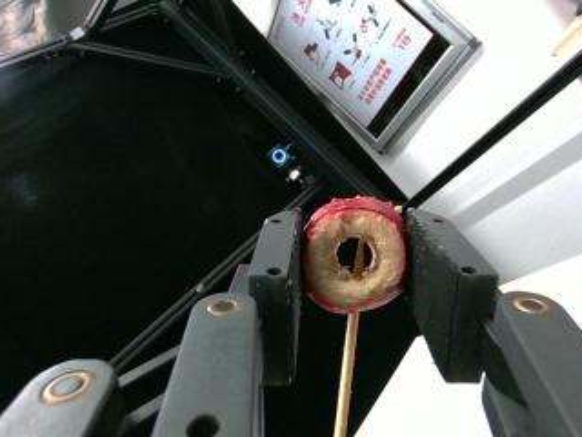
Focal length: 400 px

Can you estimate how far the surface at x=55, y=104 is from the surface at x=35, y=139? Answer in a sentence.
That's roughly 0.14 m.
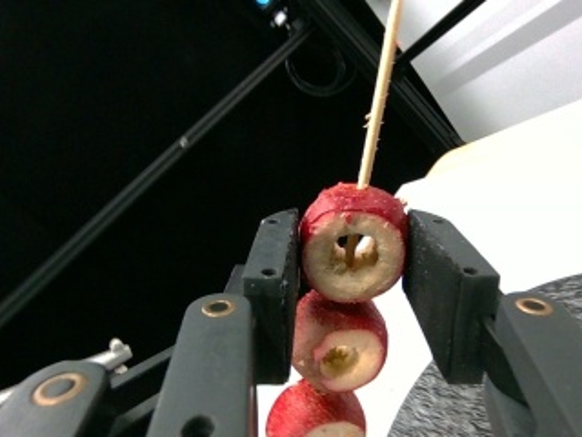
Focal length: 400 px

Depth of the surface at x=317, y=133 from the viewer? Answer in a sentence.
The surface at x=317, y=133 sits about 1.46 m away.
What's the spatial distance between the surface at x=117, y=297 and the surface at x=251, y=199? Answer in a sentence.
That's roughly 0.51 m.
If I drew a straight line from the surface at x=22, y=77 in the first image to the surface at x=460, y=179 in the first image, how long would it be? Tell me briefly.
approx 1.61 m
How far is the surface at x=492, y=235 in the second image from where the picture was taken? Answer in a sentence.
It's about 0.34 m away.
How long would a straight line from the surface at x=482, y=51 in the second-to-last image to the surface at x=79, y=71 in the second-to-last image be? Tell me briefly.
roughly 1.39 m
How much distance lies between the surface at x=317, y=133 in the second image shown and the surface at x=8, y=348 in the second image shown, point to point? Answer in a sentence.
I get 1.13 m.
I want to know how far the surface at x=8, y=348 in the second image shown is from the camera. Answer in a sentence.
It's 1.11 m away.
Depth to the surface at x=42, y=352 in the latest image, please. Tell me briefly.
1.14 m, roughly.
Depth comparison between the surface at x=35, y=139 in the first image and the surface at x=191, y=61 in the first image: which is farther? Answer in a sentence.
It's the surface at x=191, y=61 in the first image.
